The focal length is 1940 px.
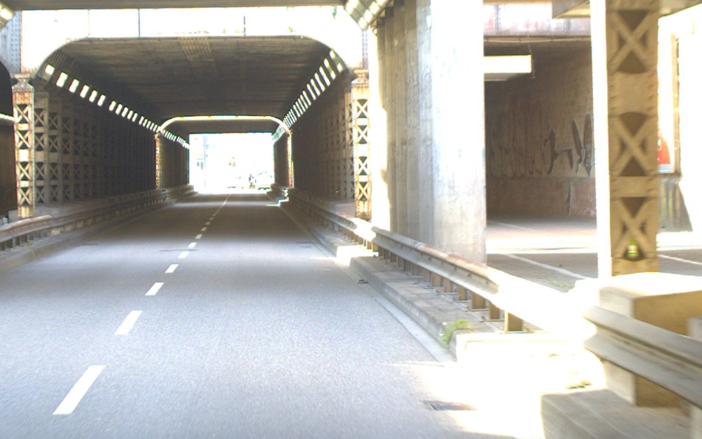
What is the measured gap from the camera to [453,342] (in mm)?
17837

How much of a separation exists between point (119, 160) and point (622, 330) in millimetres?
56285

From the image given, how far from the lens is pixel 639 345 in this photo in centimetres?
1088

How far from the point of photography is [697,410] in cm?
1078

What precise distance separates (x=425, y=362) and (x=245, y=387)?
8.60 ft

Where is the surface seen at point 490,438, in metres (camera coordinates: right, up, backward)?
(0.86, -1.35, -12.08)

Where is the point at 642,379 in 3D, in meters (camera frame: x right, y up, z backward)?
(1.63, -0.88, -10.92)

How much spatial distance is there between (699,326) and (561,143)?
4675 centimetres

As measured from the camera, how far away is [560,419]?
38.5ft

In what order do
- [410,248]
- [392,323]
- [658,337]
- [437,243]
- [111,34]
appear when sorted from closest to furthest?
[658,337]
[392,323]
[437,243]
[410,248]
[111,34]

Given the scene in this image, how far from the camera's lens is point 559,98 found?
2272 inches

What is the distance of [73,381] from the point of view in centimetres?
1476

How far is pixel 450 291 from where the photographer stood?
23.2 meters

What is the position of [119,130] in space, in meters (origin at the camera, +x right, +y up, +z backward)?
(-7.99, 3.05, -66.90)

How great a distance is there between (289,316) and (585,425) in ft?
34.9

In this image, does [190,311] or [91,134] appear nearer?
[190,311]

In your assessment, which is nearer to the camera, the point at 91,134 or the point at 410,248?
the point at 410,248

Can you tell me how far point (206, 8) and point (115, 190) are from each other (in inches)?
1148

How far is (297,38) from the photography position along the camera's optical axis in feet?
147

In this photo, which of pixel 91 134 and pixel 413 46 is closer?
pixel 413 46

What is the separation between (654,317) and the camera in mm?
11257

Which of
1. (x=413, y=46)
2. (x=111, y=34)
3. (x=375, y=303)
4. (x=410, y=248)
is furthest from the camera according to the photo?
(x=111, y=34)

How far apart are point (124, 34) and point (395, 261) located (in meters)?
15.5
